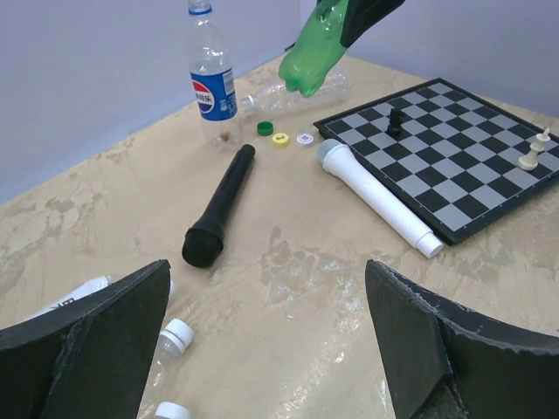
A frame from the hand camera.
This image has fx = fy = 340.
The black microphone and the white cap at x=177, y=331 differ in distance from the gripper's fingertips, and the farther object is the black microphone.
In the camera's frame, moving the green bottle at x=317, y=51 to where the black microphone at x=203, y=246 is takes 13.6 cm left, 23.5 cm down and 0.7 cm back.
